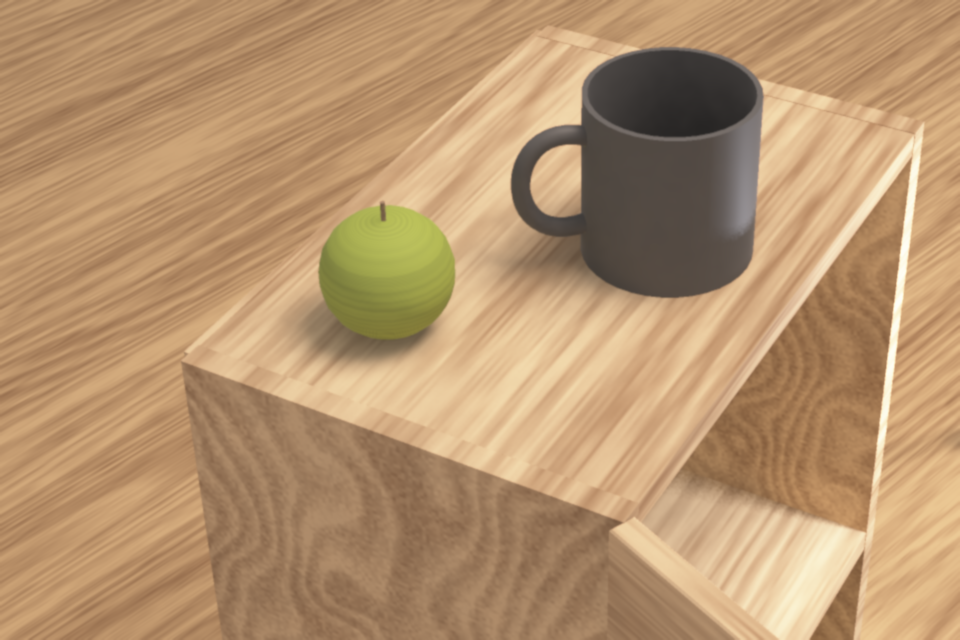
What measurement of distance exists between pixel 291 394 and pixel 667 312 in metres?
0.188

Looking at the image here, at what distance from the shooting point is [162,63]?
240.3 cm

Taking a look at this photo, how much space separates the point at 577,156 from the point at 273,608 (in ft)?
0.954

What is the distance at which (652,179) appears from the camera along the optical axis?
952 mm

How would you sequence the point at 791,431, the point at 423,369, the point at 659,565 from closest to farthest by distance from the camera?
the point at 659,565 < the point at 423,369 < the point at 791,431

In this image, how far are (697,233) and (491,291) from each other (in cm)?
10.7

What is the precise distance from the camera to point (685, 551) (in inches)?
50.24

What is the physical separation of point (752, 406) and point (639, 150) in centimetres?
37.0

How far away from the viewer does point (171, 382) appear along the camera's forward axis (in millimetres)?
1923

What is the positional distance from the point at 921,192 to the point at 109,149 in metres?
0.889

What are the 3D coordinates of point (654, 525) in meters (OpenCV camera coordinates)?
(0.112, 0.132, 1.296)

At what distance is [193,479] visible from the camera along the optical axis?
181.2cm

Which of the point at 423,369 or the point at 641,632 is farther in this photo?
the point at 423,369

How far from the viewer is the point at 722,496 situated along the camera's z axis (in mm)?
1316

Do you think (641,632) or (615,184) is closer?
(641,632)

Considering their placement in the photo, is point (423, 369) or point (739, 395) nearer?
point (423, 369)

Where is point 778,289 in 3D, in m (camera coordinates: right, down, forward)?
(0.147, -0.015, 0.995)

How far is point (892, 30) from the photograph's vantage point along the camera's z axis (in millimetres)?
2419

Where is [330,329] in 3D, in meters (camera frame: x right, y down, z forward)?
(-0.072, 0.005, 0.979)

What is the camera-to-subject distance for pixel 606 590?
2.937 feet

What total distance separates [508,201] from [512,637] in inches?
9.46

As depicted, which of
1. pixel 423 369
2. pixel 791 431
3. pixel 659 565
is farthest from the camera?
pixel 791 431

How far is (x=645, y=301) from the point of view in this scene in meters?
0.990
